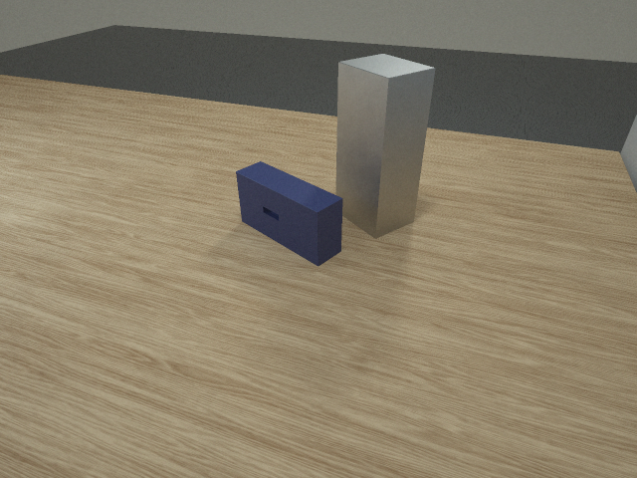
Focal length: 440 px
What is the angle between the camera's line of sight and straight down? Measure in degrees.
55
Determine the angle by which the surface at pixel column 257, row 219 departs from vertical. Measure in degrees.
0
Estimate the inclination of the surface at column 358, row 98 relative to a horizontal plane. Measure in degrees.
90
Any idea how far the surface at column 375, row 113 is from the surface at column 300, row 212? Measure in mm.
157
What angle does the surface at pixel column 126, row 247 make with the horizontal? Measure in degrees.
0
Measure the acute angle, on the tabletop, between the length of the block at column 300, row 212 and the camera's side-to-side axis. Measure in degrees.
44
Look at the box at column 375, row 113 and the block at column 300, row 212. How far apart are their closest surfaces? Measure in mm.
58
